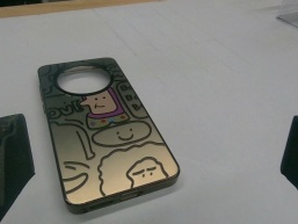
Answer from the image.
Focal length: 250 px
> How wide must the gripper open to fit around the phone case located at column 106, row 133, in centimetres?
7.8 cm
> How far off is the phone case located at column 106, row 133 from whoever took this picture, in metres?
0.193 m
